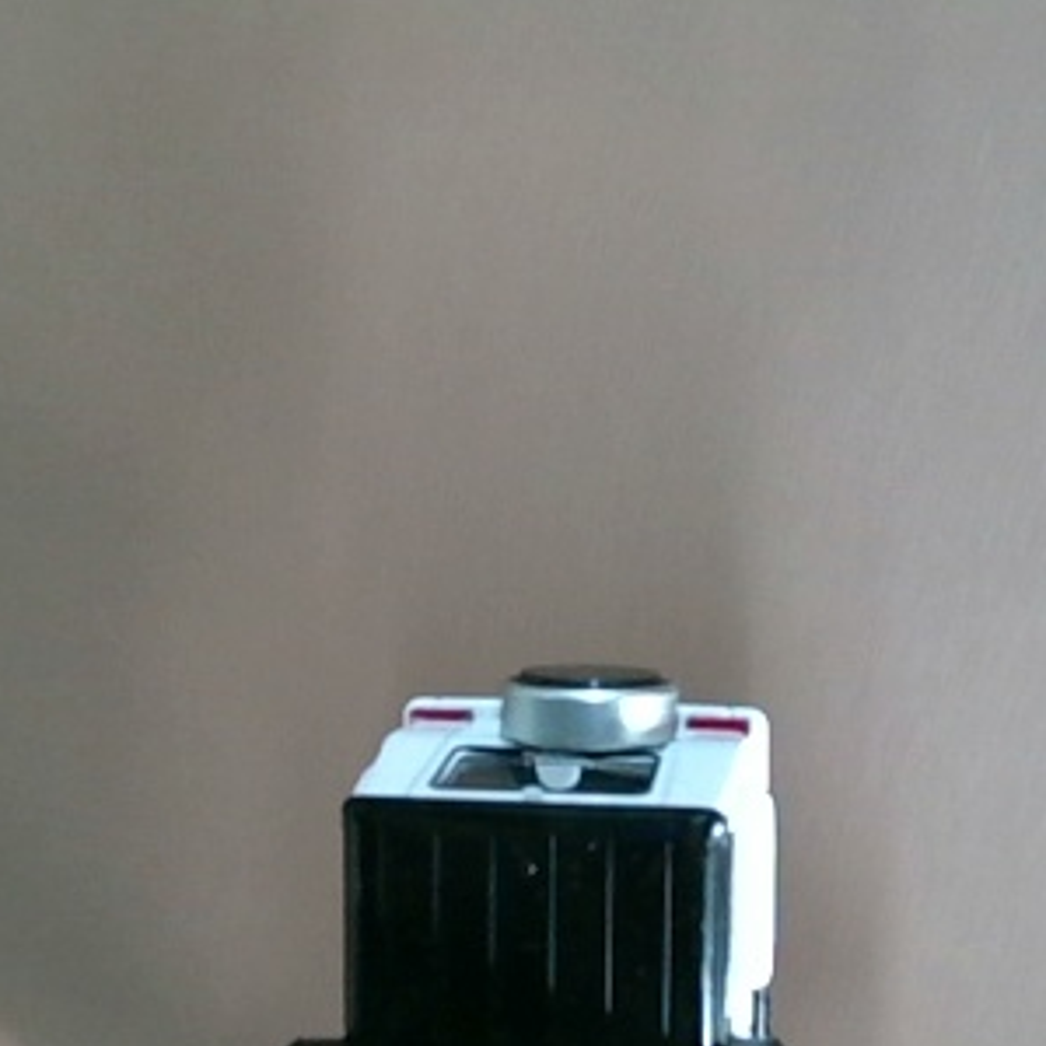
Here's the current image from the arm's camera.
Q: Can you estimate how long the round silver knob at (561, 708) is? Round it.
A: My estimate is 0.02 m.
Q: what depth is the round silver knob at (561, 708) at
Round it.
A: The round silver knob at (561, 708) sits about 0.16 m away.
